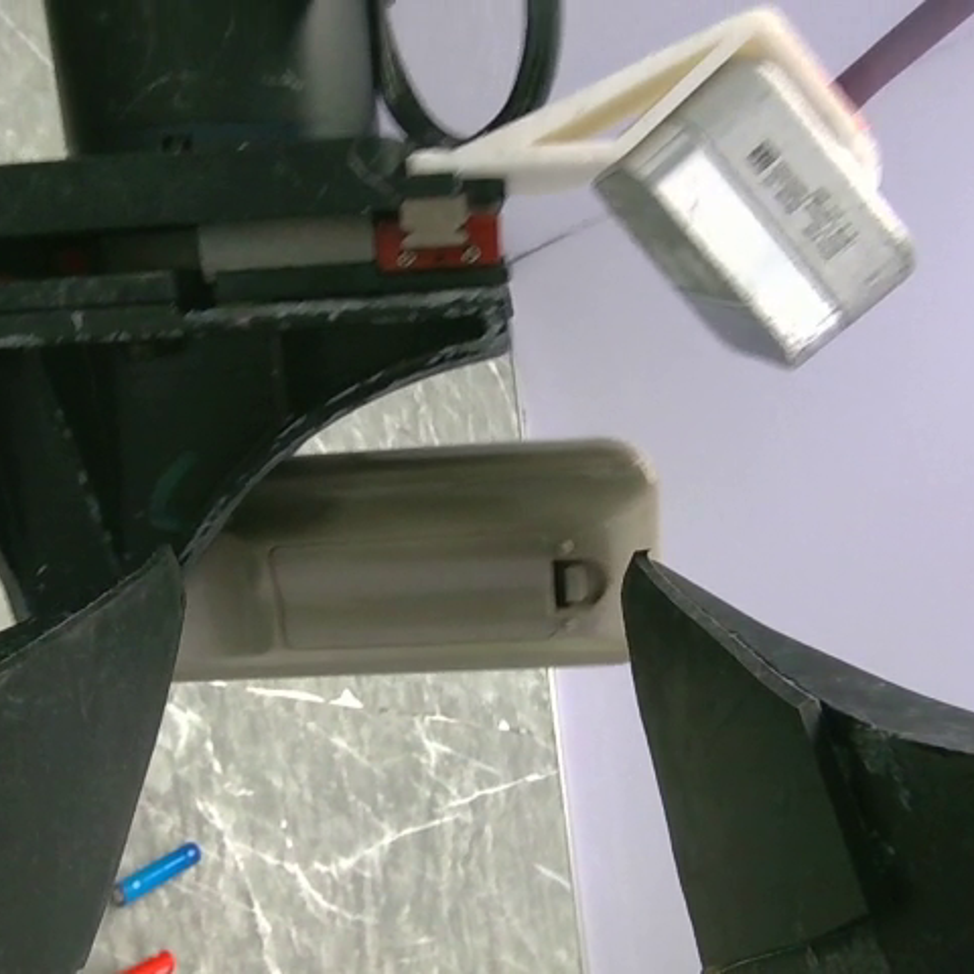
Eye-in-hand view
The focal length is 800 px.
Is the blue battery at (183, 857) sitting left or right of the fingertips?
left

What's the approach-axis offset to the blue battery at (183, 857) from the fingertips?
1.8 cm

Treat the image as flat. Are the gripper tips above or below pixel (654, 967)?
above

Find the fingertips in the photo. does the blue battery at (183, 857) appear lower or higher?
lower

